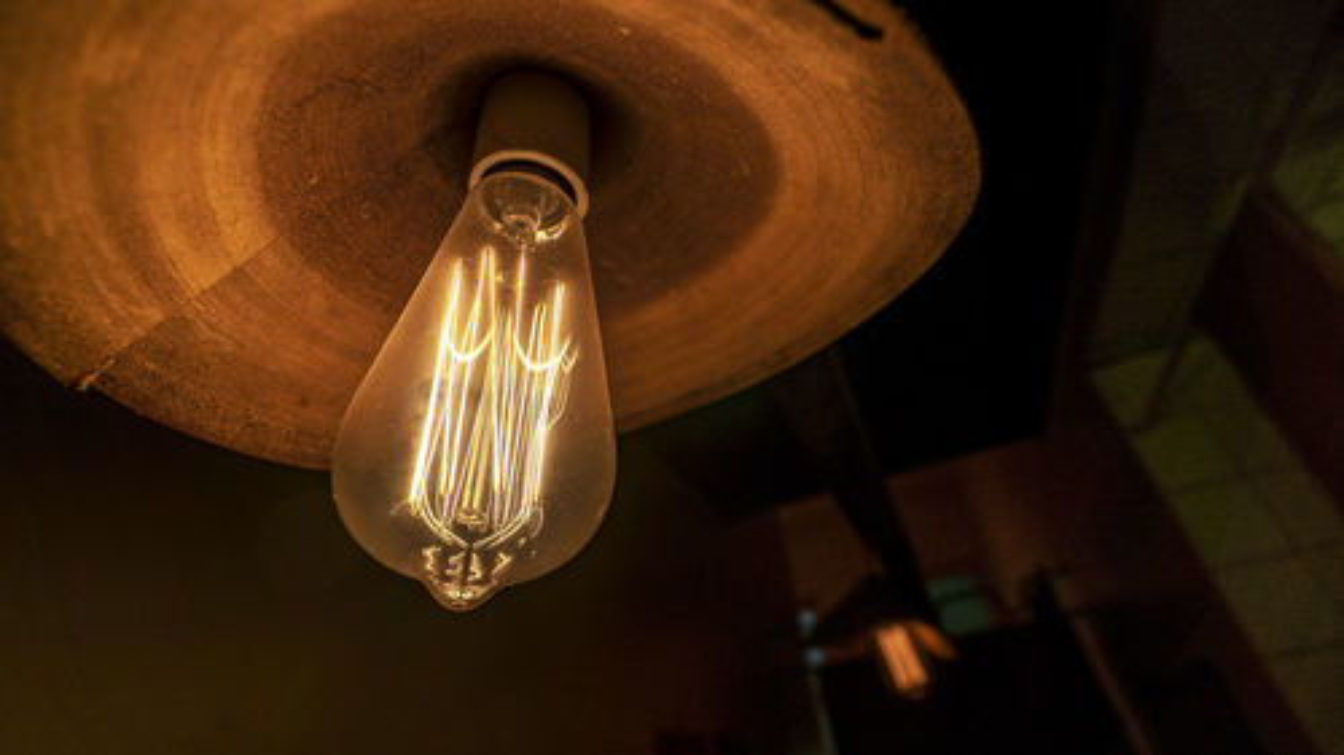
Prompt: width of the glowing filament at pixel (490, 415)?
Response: My estimate is 29 mm.

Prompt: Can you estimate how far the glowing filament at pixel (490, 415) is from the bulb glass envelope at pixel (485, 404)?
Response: Close to 3 mm.

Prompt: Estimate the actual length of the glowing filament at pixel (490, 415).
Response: It measures roughly 74 mm.

